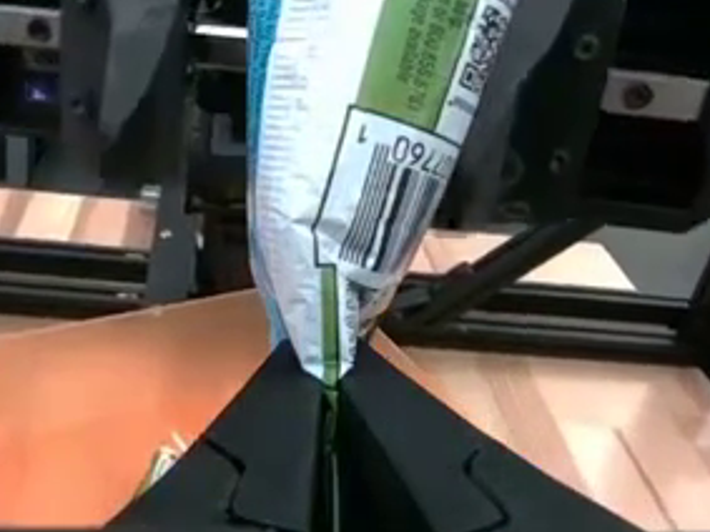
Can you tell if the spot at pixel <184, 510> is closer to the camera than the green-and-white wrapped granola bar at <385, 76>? yes
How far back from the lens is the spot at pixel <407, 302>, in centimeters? 60.6
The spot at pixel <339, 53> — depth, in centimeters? 9.7
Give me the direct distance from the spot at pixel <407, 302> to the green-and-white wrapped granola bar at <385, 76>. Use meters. 0.513
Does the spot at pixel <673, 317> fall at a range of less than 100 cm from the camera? yes
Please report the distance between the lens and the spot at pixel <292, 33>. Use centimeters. 9.9
